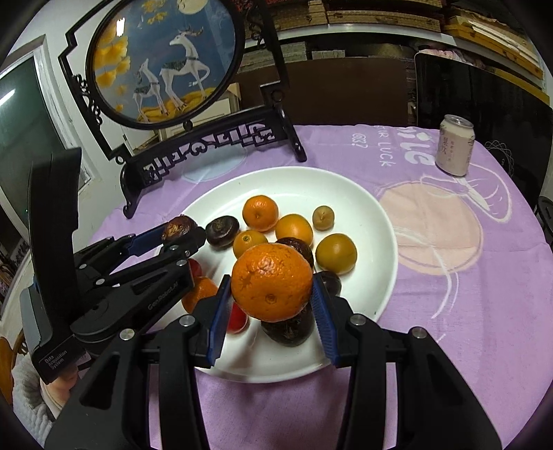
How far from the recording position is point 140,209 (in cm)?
39.0

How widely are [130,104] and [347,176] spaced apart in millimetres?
411

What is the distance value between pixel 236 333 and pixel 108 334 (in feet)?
0.40

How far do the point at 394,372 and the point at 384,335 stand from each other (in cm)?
10.0

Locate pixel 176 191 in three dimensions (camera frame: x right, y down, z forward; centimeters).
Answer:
(-19.6, -7.0, 39.3)

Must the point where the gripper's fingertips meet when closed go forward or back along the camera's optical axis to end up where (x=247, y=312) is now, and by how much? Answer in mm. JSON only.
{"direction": "back", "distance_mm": 22}

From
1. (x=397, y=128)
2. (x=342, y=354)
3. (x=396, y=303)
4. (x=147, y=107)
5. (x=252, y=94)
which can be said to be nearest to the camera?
(x=342, y=354)

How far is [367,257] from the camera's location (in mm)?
184

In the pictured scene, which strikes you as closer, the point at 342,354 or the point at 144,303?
the point at 342,354

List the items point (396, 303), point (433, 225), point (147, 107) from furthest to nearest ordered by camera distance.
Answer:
point (147, 107), point (433, 225), point (396, 303)

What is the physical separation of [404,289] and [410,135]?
35.6 centimetres

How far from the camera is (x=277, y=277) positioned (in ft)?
0.33

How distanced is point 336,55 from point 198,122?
33.05 inches

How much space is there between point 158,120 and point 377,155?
40.5cm

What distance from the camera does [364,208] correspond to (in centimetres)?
21.1

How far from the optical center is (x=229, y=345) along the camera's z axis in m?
0.16

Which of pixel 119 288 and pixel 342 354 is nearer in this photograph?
pixel 342 354

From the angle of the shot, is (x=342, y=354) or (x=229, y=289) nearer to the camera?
(x=342, y=354)

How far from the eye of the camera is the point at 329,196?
0.815 feet

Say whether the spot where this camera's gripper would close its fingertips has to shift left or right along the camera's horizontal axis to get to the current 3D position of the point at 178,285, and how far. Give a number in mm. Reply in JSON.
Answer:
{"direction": "left", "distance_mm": 57}

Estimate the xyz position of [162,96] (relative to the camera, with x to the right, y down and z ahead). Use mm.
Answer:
(-201, -233, 295)

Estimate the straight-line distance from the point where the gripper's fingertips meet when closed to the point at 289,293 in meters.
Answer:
0.03

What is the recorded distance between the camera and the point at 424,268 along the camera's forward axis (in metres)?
0.17

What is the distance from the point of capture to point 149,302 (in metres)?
0.09

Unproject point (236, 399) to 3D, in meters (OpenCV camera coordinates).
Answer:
(-0.031, 0.142, 0.129)

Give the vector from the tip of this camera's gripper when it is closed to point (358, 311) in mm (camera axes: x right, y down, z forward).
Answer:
(65, 30, 17)

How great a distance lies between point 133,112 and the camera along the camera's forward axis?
296mm
